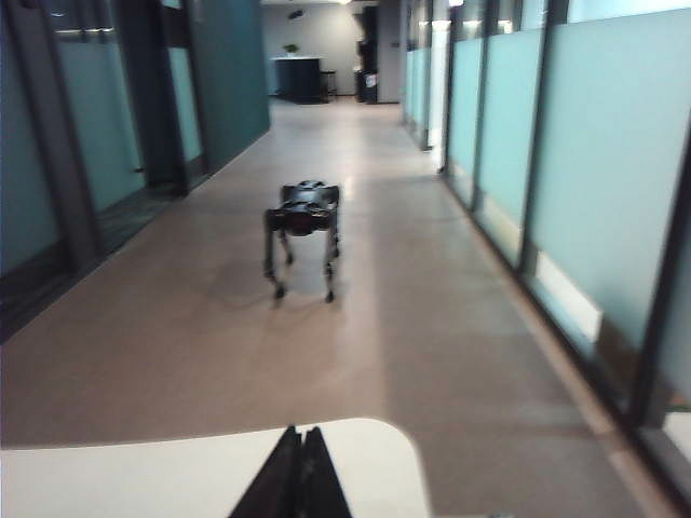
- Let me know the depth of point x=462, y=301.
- It's about 80.2in away.
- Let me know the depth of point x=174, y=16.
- It's about 145.6in away.
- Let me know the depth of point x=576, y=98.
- It's about 57.7in away.
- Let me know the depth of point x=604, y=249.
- It's about 52.7in away.
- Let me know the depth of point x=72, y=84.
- It's about 110.8in away.
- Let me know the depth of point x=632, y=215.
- It's about 47.1in away.
